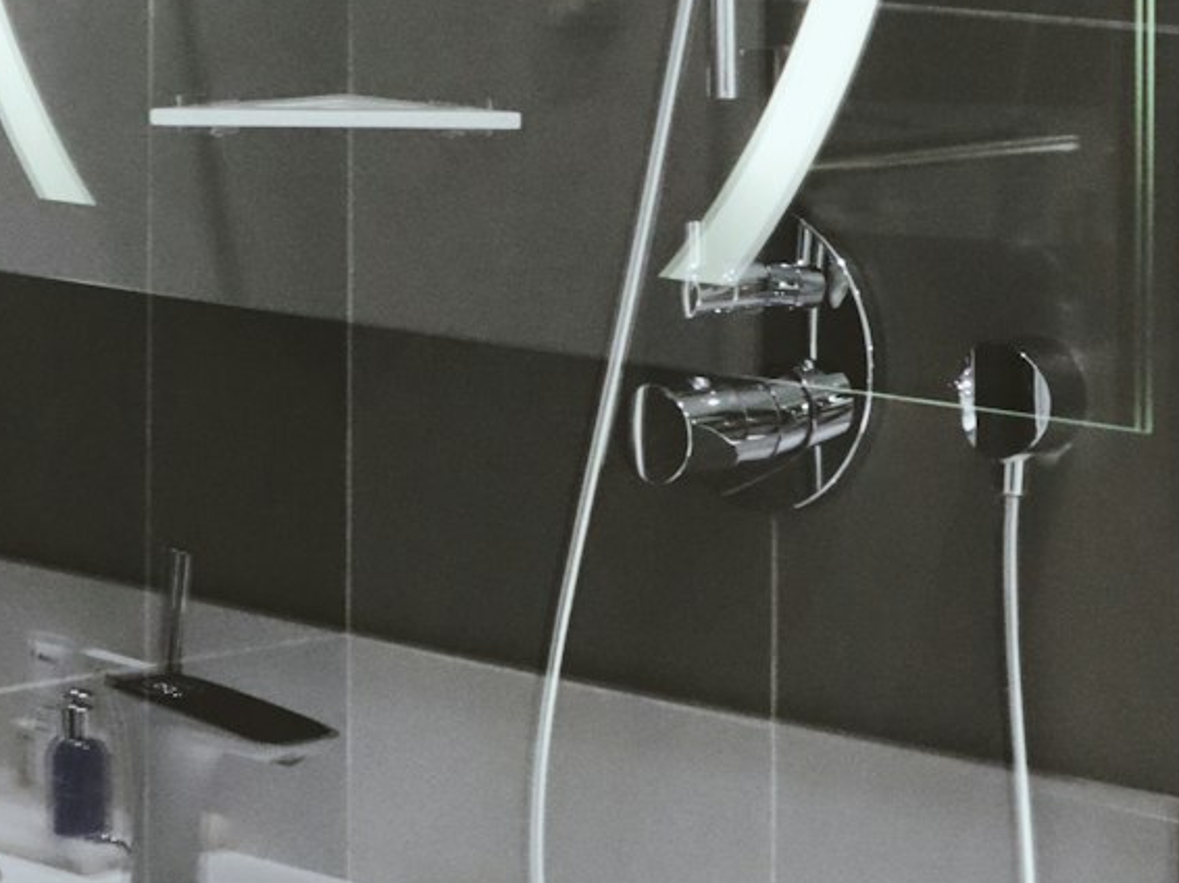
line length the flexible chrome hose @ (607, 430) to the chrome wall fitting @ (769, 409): 10 cm
